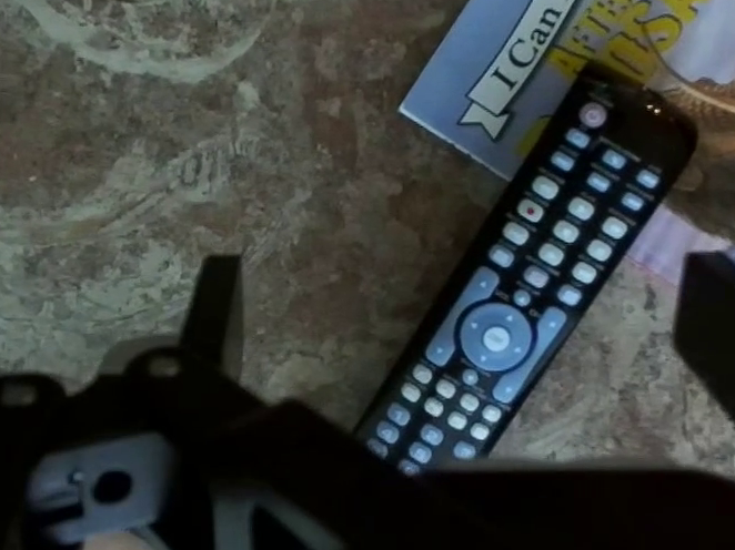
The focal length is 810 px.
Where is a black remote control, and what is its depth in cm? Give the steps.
Position in the image: (611, 154)
Edges: (471, 244), (582, 316)
Size in pixels = √((582 − 471)² + (316 − 244)²) = 132 px
True size ≈ 4.5 cm
Distance = focal length × true size ÷ size in pixels = 810 × 4.5 ÷ 132 = 27.6 cm
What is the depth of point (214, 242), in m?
0.324
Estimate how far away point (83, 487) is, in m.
0.112
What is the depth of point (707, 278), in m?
0.147
